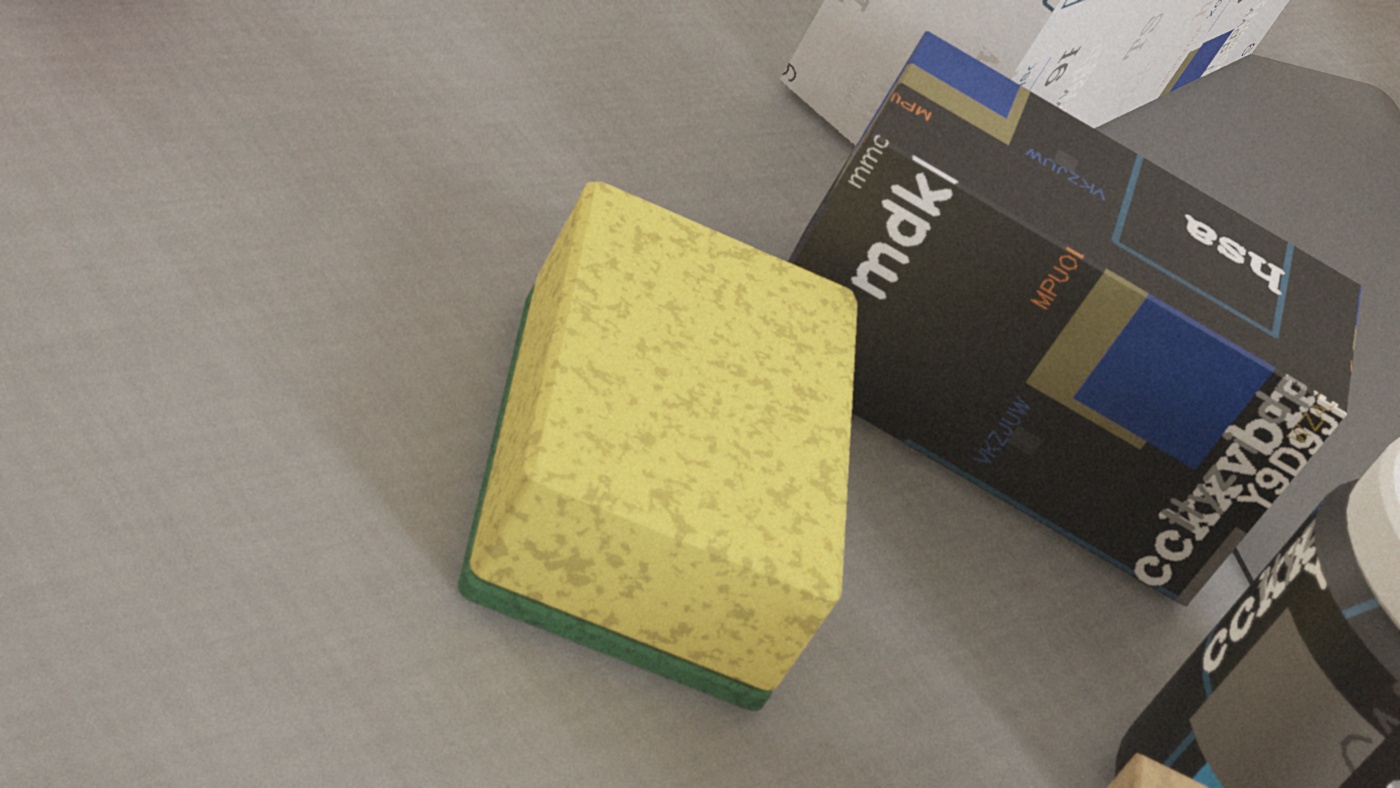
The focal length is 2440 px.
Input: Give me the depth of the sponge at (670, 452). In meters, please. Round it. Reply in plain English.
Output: The distance between the lens and the sponge at (670, 452) is 0.49 metres.
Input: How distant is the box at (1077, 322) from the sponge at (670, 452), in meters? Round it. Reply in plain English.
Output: The straight-line distance between the sponge at (670, 452) and the box at (1077, 322) is 0.12 metres.
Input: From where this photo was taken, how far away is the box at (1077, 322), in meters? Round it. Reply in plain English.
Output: From the viewpoint of this photo, the box at (1077, 322) is 0.57 metres away.
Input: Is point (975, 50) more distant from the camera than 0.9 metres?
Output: no
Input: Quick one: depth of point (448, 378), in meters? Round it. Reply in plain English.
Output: From where the picture was taken, point (448, 378) is about 0.54 metres away.
